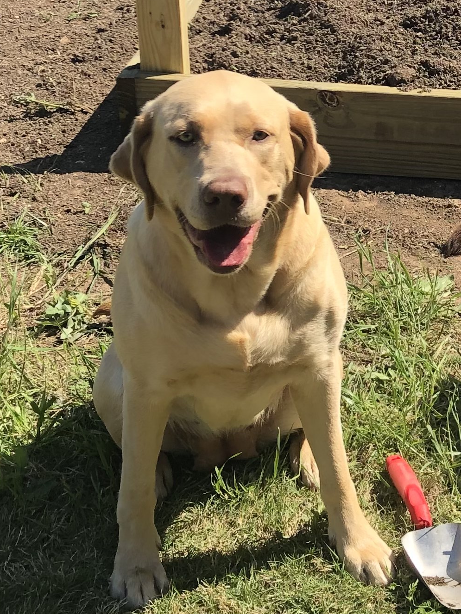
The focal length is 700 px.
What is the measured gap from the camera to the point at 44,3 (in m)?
5.58

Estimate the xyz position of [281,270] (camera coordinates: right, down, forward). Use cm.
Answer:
(16, -11, 212)

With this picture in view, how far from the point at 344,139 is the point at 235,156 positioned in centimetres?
224

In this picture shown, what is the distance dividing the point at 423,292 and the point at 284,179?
148 cm

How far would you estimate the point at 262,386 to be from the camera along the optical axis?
7.21 ft

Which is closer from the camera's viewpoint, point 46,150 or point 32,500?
point 32,500

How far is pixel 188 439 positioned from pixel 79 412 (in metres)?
0.55

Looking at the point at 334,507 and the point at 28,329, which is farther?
the point at 28,329

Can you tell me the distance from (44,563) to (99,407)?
1.87 ft

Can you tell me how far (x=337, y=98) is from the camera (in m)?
3.87

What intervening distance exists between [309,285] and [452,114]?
2148 millimetres

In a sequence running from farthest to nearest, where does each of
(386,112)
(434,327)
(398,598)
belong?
1. (386,112)
2. (434,327)
3. (398,598)

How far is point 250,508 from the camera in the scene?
8.57 ft

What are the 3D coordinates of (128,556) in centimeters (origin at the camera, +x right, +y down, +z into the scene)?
(-34, 84, 236)

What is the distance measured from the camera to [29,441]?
2.86m

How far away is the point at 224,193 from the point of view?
1.79 m

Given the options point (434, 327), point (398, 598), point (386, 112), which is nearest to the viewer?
point (398, 598)

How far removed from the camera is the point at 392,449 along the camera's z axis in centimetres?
276

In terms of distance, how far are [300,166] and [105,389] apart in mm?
1073

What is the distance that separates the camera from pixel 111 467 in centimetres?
275

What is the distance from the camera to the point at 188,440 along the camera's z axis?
2.69m

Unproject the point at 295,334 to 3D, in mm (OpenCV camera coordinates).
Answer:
(195, 83, 2092)

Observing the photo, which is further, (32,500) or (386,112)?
(386,112)
